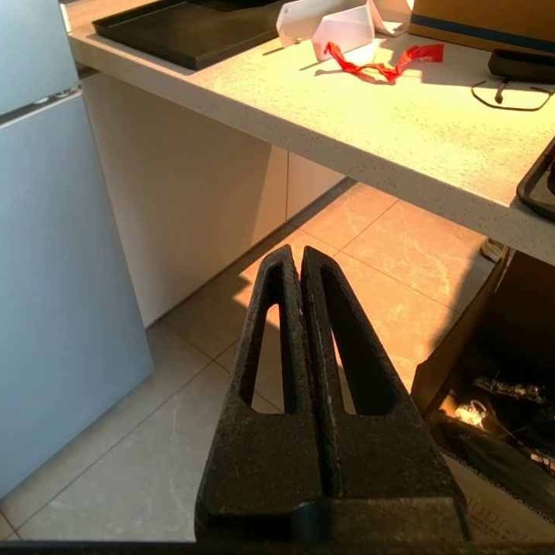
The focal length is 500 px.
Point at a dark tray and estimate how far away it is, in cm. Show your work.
Position in the image: (190, 31)
Endpoints: (99, 34), (277, 34)
Size in the image = 277 - 99 = 178 px
Actual size: about 27.7 cm
Distance from the camera = focal length * actual size / size in the image = 500 * 27.7 / 178 = 77.8 cm
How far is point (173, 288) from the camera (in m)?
1.329
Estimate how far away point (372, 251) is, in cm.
165.3
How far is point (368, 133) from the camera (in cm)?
55.6
